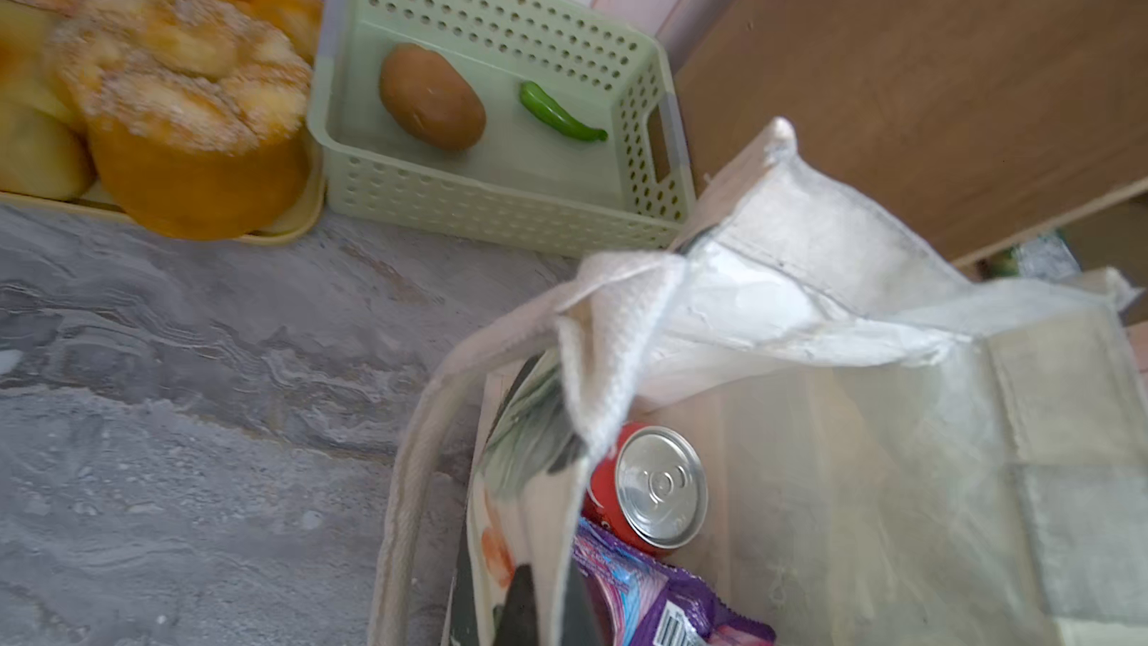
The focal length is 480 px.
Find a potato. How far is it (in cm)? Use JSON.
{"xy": [432, 101], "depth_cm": 37.1}
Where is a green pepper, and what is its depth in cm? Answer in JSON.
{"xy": [541, 105], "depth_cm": 45.7}
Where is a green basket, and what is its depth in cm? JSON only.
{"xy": [479, 24], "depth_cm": 43.9}
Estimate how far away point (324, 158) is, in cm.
29.5
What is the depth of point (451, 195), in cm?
33.1
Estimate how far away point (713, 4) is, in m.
0.462
